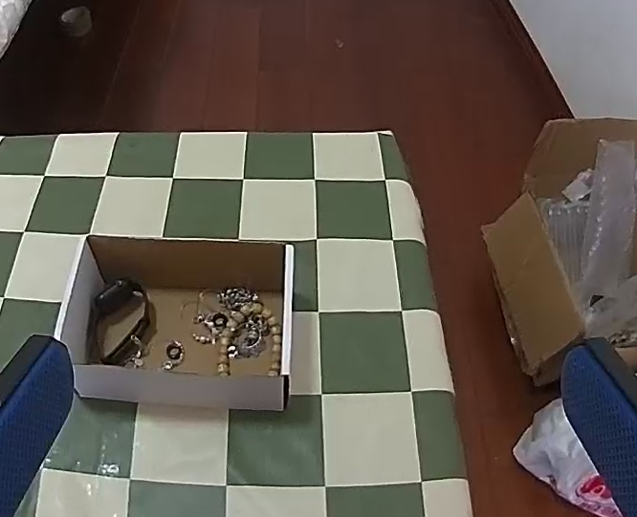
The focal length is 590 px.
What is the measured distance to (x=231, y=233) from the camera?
58.1cm

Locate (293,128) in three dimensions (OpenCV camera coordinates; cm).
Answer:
(-5.8, -29.7, 132.8)

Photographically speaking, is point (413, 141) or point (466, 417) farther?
point (413, 141)

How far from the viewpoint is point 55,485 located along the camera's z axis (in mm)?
421

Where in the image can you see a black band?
(116,302)

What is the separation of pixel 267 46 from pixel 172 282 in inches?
45.35

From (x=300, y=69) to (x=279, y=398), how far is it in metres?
1.169

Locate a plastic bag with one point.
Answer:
[579,463]

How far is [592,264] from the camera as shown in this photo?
981mm

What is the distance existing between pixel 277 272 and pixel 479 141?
3.161ft

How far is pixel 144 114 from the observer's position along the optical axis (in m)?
1.326

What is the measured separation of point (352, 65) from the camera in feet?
4.876

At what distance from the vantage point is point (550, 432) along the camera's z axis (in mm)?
838

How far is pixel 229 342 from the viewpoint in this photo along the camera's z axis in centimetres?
50.7

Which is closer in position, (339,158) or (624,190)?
(339,158)

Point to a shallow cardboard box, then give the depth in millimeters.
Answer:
[178,386], 439 millimeters

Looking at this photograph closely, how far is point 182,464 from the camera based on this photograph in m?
0.444

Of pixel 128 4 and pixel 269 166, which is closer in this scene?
pixel 269 166

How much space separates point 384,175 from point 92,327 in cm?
34.3

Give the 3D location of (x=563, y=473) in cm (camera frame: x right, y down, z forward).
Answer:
(36.5, 33.6, 79.8)
